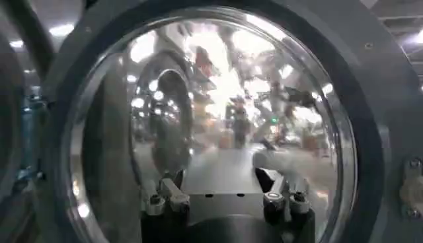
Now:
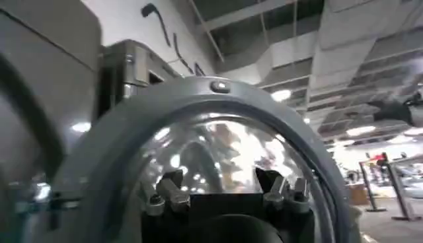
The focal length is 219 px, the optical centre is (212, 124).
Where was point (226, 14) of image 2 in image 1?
out of view
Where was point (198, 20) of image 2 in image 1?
out of view
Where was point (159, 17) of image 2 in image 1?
out of view
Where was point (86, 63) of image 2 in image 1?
out of view
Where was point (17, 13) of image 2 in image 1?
out of view
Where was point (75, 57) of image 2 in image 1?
out of view
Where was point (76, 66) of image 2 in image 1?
out of view
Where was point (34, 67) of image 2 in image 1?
out of view
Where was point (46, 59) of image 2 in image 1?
out of view
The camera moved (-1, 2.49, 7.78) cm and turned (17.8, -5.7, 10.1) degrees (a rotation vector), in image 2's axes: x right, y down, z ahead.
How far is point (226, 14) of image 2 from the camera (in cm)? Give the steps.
Same point in image 1: out of view, so can't triangulate
Depth by eye ≈ 420.4 cm
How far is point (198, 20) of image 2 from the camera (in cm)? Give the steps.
Same point in image 1: out of view, so can't triangulate
Depth by eye ≈ 445.9 cm
